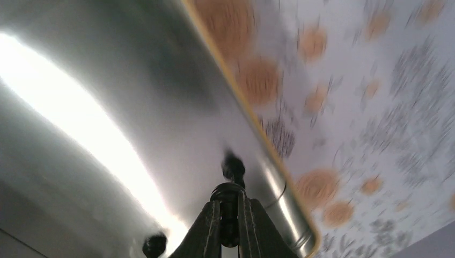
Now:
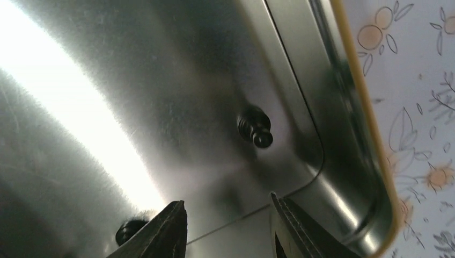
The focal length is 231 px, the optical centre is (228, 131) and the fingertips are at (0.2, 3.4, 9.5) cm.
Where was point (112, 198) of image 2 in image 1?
[140, 220]
